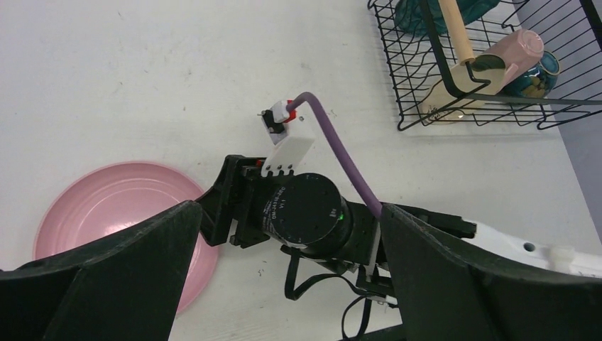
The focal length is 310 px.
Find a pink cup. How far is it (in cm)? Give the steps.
Location: (519, 47)
Edge pixels: (504, 37), (526, 70)
Size in the image = √((526 - 504)² + (70 - 37)²) = 40 px
True size ≈ 7.2 cm
Distance = focal length × true size / size in the image = 310 × 7.2 / 40 = 55.8 cm
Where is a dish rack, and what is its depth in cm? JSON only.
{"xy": [563, 19], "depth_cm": 66.9}
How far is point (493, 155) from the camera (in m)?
0.62
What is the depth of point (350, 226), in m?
0.23
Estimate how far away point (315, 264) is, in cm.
44.6
